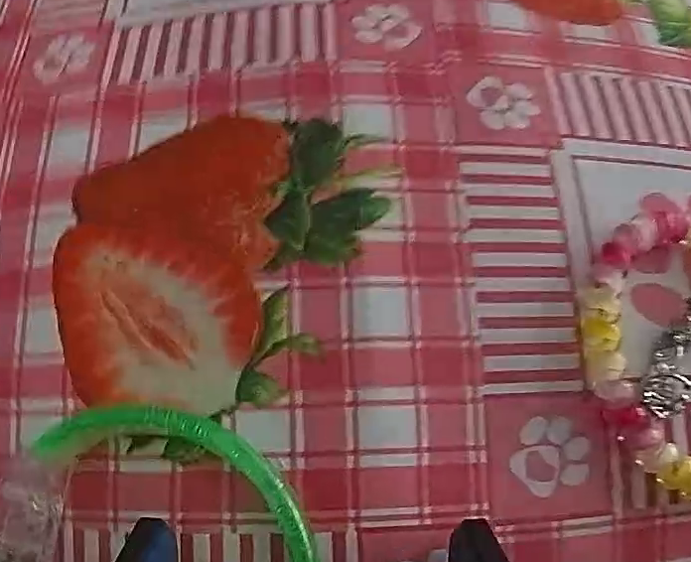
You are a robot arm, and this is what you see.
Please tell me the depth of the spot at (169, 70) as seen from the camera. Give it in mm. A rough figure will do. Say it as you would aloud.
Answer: One hundred sixty-six millimetres
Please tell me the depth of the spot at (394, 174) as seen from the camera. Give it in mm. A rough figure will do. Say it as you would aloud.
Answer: One hundred fifty-two millimetres
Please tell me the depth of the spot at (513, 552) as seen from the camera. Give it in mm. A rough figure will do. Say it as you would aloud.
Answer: One hundred twenty-one millimetres
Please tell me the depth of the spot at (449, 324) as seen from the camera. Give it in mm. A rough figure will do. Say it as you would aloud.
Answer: One hundred thirty-nine millimetres
